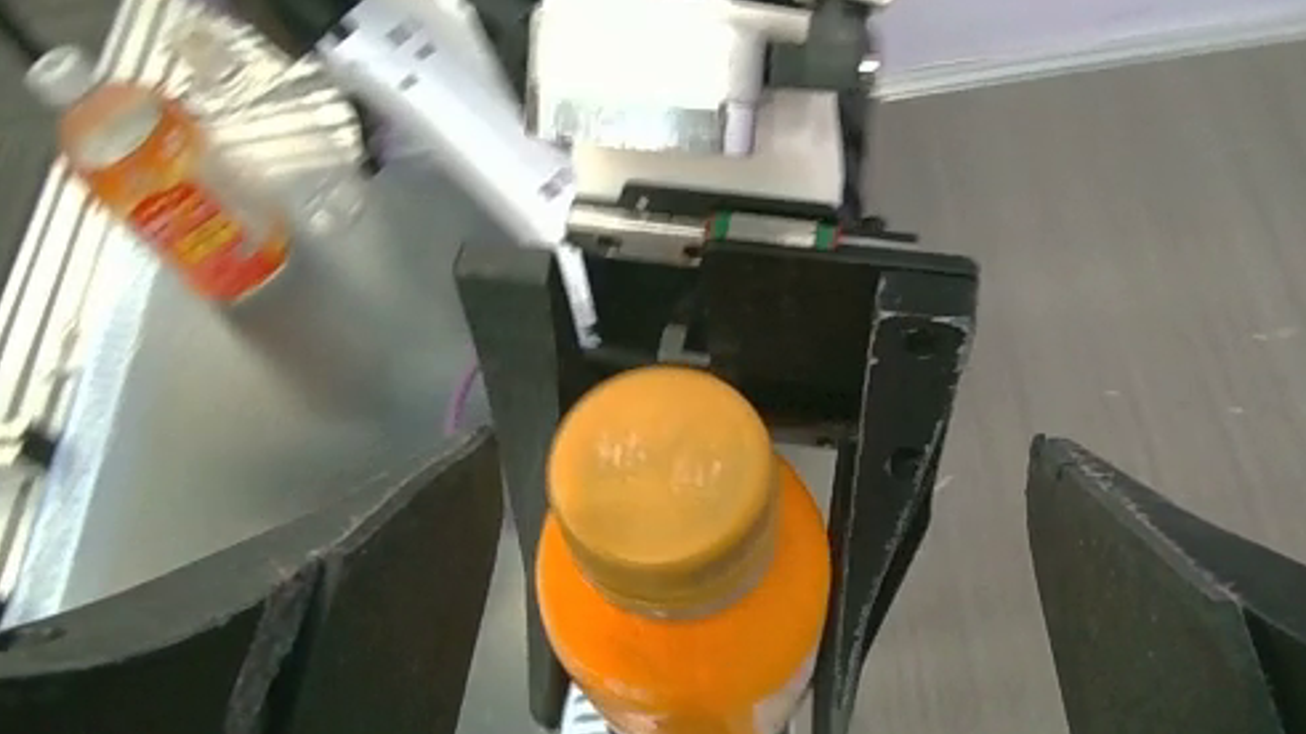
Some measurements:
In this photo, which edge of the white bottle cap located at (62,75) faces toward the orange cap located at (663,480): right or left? right
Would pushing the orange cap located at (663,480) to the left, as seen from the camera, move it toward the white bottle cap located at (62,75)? yes
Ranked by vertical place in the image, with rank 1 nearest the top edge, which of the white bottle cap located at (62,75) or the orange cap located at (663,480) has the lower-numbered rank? the white bottle cap
